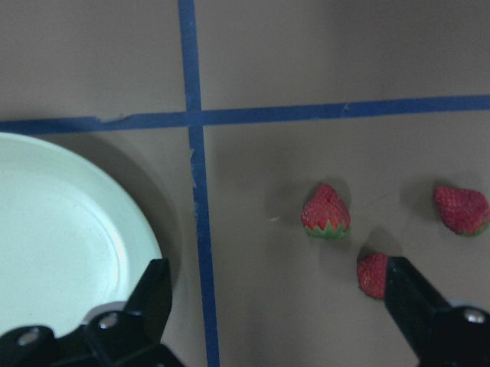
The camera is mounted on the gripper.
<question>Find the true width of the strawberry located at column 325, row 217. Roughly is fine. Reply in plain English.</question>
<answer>The width of the strawberry located at column 325, row 217 is 29 millimetres.</answer>
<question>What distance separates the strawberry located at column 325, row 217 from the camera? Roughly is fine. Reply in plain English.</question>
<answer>The depth of the strawberry located at column 325, row 217 is 225 millimetres.</answer>
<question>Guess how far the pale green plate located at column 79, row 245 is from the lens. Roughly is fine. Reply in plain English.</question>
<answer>Looking through the camera, the pale green plate located at column 79, row 245 is about 246 millimetres away.</answer>
